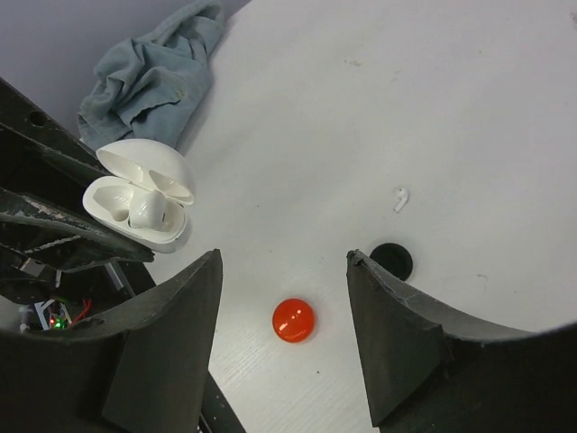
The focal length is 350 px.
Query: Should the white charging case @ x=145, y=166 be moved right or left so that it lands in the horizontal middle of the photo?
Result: right
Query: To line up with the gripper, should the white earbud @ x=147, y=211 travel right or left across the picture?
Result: right
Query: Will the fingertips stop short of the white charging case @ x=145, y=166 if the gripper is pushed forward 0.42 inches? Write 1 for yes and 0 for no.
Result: 1
